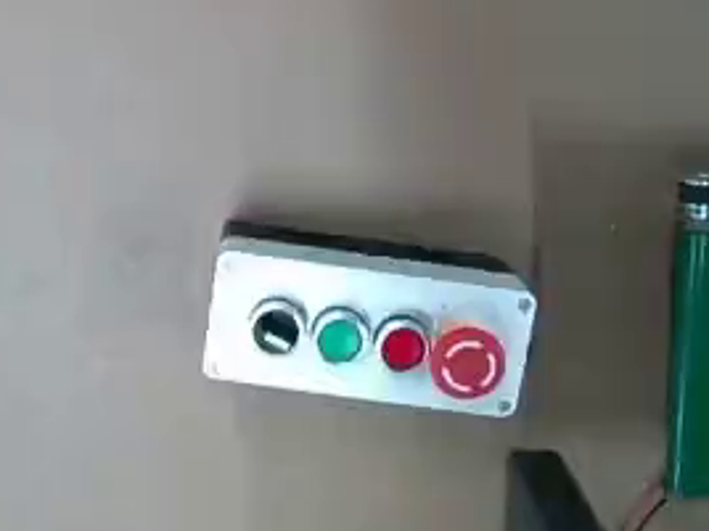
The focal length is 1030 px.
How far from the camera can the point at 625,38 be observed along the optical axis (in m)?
0.59

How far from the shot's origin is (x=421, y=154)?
597mm

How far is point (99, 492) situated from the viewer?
64.1 cm

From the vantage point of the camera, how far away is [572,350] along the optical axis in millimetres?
640

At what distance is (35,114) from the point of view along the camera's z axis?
57.1cm

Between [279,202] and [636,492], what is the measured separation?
287mm

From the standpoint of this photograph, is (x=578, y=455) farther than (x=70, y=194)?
Yes

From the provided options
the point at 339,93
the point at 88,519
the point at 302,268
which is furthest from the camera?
the point at 88,519

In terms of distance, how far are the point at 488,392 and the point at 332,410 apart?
12.5cm

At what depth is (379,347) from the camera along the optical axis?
54.6cm

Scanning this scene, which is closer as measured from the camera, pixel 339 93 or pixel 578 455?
pixel 339 93

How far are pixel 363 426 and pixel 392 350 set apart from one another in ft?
0.37

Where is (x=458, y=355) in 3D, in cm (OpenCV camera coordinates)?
(5.2, 4.5, 54.2)

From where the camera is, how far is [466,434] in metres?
0.65

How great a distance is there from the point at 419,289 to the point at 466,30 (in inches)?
5.95

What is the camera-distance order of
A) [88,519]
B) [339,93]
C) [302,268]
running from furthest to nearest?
1. [88,519]
2. [339,93]
3. [302,268]

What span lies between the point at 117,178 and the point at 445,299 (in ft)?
0.65

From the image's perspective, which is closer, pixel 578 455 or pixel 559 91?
pixel 559 91

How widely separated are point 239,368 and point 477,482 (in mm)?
190

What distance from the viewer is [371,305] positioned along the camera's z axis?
1.804 ft

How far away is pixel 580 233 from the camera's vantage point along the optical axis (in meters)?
0.62

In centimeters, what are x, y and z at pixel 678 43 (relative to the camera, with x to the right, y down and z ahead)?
(18.5, -12.8, 59.2)

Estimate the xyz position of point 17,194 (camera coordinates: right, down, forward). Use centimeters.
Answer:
(-19.6, -4.1, 58.3)
